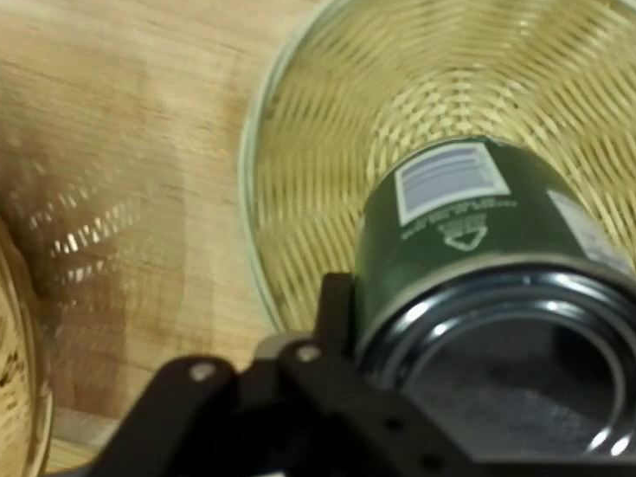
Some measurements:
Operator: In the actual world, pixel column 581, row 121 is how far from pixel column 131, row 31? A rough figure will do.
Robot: 17 centimeters
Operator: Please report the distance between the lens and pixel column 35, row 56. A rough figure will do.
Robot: 25 centimeters
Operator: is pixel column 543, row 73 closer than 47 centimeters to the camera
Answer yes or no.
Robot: yes
